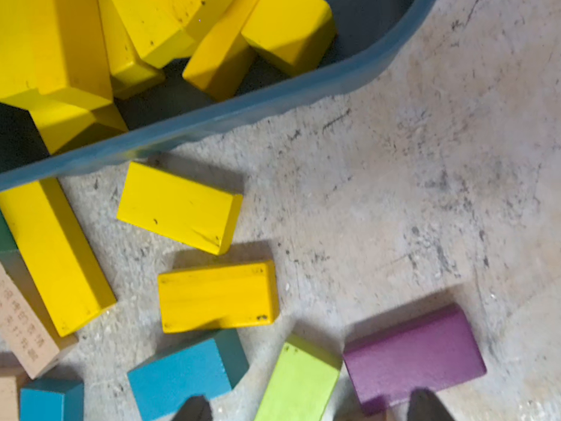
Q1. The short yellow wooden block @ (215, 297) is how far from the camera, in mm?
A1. ~202 millimetres

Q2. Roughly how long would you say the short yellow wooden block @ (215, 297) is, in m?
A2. ~0.062 metres

